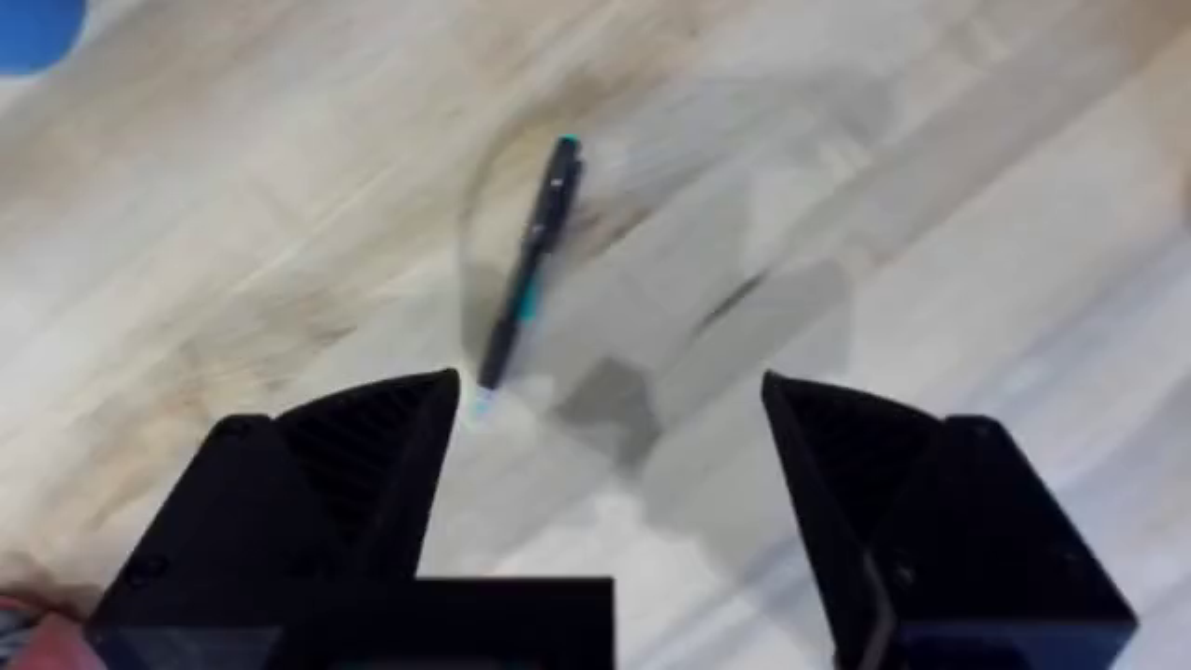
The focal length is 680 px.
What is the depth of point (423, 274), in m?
0.336
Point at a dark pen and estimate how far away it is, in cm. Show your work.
Position in the image: (564, 168)
Opposite edges: (484, 408), (575, 138)
Apparent size = sqrt((575 - 484)^2 + (408 - 138)^2) = 285 px
True size: about 13.9 cm
Depth = focal length * true size / apparent size = 680 * 13.9 / 285 = 33.2 cm
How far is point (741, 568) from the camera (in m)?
0.349
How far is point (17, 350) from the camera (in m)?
0.336
